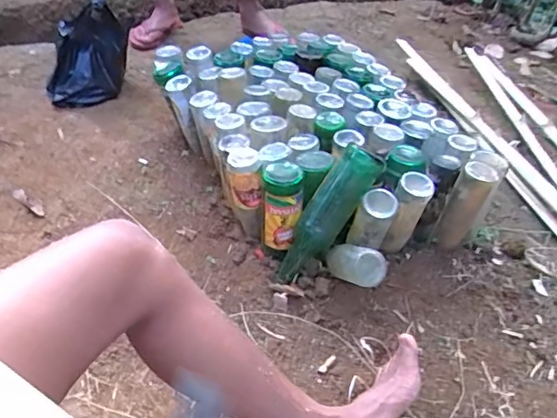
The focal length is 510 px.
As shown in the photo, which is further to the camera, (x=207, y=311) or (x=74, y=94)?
(x=74, y=94)

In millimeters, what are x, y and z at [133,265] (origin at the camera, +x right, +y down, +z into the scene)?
(-149, 58, 527)

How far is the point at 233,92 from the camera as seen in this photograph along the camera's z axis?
1.113 metres

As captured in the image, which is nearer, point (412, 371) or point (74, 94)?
point (412, 371)

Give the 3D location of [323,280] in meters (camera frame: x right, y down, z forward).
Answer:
(0.078, 0.124, 0.888)

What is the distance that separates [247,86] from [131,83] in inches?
23.35

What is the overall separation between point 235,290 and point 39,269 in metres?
0.472

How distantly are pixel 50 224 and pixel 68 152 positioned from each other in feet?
0.842

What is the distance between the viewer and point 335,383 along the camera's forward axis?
788mm

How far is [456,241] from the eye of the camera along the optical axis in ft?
3.311

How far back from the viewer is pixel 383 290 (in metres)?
0.912

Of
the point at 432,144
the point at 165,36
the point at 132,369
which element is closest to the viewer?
the point at 132,369

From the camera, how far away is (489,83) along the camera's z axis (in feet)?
5.163

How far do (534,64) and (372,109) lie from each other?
3.328ft

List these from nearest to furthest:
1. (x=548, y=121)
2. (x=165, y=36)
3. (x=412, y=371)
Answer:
(x=412, y=371), (x=548, y=121), (x=165, y=36)

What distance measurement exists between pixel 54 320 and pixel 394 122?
74.4cm

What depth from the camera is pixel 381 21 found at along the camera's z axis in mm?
2058

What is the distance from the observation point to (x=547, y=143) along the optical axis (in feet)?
4.410

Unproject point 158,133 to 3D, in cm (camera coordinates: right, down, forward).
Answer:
(-30.7, -19.4, 132.2)

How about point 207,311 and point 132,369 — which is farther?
point 132,369

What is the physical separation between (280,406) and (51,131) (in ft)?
3.342

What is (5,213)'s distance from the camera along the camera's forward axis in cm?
108.7

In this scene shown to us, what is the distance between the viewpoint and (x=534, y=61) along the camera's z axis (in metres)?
1.765
